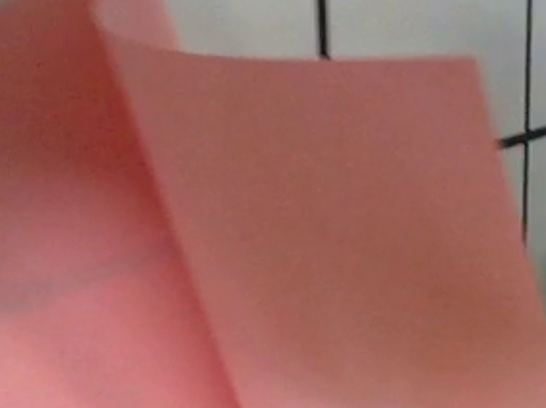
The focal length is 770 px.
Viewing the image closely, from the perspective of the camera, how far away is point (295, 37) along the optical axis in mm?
162

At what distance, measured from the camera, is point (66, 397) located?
0.135 m

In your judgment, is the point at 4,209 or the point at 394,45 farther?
the point at 394,45

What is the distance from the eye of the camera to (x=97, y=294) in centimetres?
13.7

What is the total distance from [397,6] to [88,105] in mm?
89

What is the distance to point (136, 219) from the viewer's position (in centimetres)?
14.1

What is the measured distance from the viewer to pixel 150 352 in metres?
0.147

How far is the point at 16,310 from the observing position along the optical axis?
12.6 cm

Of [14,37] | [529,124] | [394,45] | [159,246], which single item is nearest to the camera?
[14,37]

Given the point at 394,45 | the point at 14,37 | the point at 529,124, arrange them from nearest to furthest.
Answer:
the point at 14,37 → the point at 394,45 → the point at 529,124

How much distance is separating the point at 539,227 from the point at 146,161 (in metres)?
0.169

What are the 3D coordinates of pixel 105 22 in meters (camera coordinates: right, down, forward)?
(-0.028, -0.030, 0.130)

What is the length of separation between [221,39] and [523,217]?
5.72 inches

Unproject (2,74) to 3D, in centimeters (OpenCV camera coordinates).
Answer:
(-4.0, -2.0, 11.9)

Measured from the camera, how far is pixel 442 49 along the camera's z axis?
0.203m

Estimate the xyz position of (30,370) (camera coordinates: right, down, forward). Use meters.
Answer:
(-0.039, 0.027, 0.129)

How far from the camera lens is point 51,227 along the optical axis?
0.422 ft

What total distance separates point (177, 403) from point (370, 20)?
96 mm

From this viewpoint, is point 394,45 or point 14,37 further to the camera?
point 394,45

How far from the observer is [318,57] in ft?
0.555
